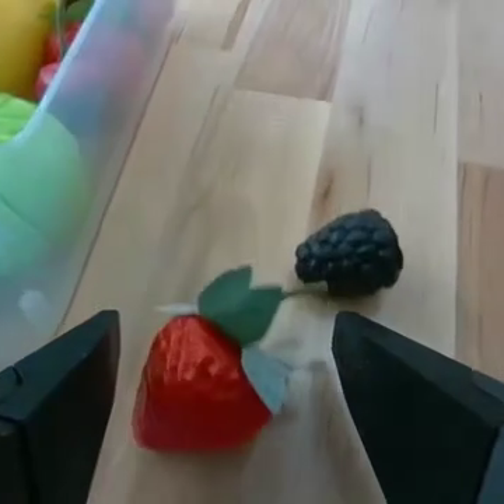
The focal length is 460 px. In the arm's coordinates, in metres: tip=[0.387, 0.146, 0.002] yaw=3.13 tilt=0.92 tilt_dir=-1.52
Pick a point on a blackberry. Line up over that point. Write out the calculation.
Blackberry: pixel (347, 252)
Spot straight below the gripper: (237, 335)
Error right in the picture ~ 0.029 m
Error up in the picture ~ 0.020 m
Picture right, in the arm's axes = (cos(yaw), sin(yaw)) = (cos(3.13), sin(3.13)) = (-1.000, 0.012)
Picture up, in the arm's axes = (-sin(yaw), cos(yaw)) = (-0.012, -1.000)
Move = error right * picture right + error up * picture up = 0.029 * (-1.000, 0.012) + 0.020 * (-0.012, -1.000) = (-0.029, -0.020) m
New position = tip + move = (0.387, 0.146) + (-0.029, -0.020) = (0.358, 0.126) m
Length of the move = sqrt((-0.029)**2 + (-0.020)**2) = 0.035 m
Lined up already (within 0.02 m)? 0.035 >= 0.02, so no
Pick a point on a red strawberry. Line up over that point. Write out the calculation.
Red strawberry: pixel (195, 384)
Spot straight below the gripper: (237, 335)
Error right in the picture ~ -0.009 m
Error up in the picture ~ -0.015 m
Picture right, in the arm's axes = (cos(yaw), sin(yaw)) = (cos(3.13), sin(3.13)) = (-1.000, 0.012)
Picture up, in the arm's axes = (-sin(yaw), cos(yaw)) = (-0.012, -1.000)
Move = error right * picture right + error up * picture up = -0.009 * (-1.000, 0.012) + (-0.015) * (-0.012, -1.000) = (0.009, 0.015) m
New position = tip + move = (0.387, 0.146) + (0.009, 0.015) = (0.396, 0.161) m
Length of the move = sqrt(0.009**2 + 0.015**2) = 0.017 m
Lined up already (within 0.02 m)? 0.017 < 0.02, so yes
